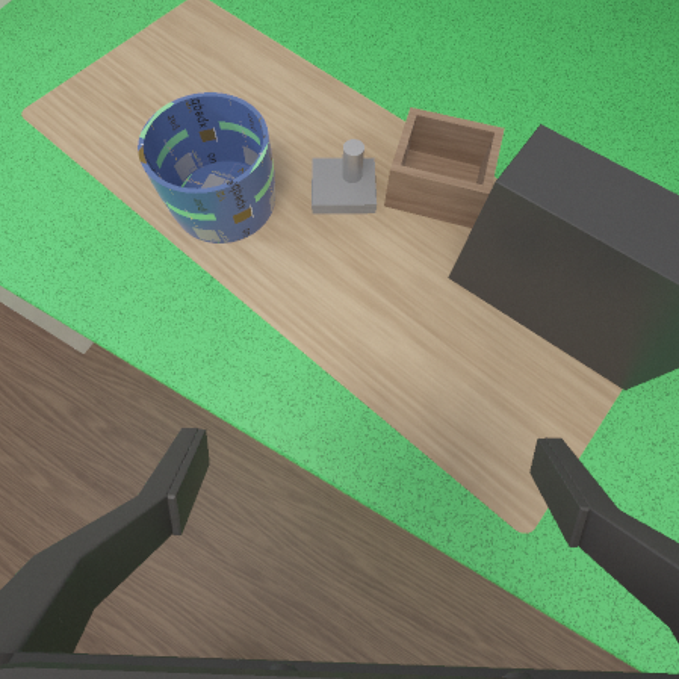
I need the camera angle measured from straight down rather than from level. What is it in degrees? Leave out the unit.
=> 20
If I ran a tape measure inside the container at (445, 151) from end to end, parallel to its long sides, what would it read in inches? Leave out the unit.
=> 3
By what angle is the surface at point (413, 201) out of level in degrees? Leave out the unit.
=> 90
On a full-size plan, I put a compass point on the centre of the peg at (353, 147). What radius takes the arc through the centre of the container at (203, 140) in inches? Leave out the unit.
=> 5
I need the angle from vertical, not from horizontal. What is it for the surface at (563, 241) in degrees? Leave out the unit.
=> 0
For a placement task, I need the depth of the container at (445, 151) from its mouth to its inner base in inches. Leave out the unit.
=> 2
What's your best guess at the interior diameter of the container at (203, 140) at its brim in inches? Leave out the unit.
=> 4
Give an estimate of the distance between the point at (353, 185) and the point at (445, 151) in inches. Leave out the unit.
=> 4
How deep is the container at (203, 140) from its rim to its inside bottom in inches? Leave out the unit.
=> 3
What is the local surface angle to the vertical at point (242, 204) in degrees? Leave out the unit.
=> 1
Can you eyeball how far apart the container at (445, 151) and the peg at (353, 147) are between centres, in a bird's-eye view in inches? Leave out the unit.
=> 4
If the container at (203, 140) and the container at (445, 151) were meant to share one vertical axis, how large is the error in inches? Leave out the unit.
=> 9
